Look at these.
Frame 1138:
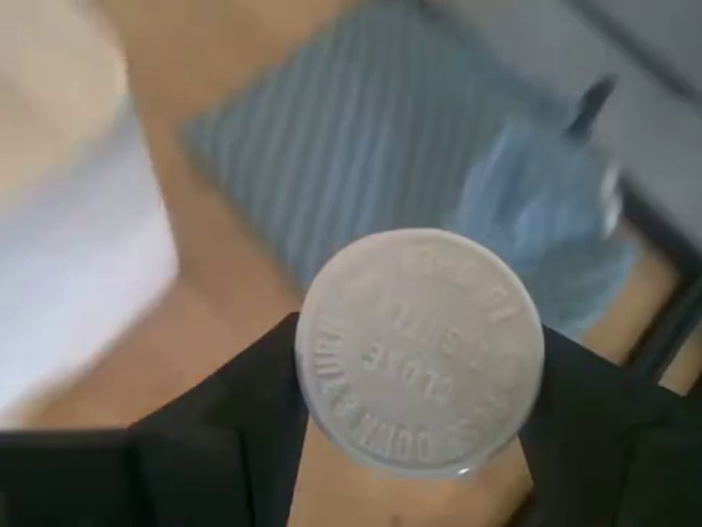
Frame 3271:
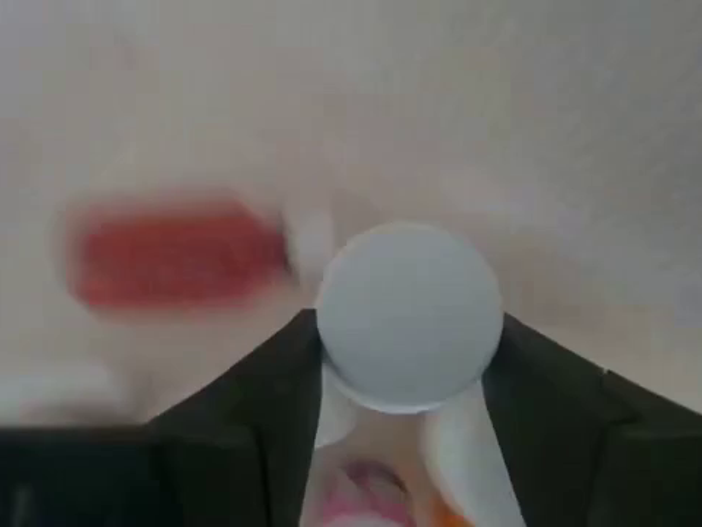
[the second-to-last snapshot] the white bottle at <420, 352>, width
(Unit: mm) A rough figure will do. 43
